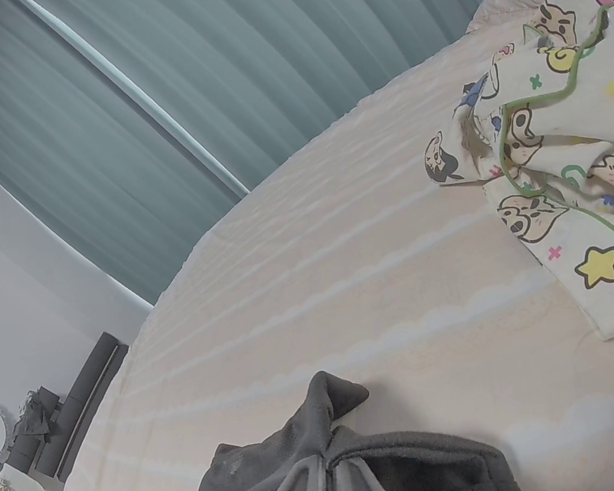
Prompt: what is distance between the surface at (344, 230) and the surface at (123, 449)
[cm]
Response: About 52.1 cm

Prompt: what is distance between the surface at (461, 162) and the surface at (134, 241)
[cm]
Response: About 226.9 cm

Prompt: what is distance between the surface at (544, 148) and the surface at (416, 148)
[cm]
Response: About 23.3 cm

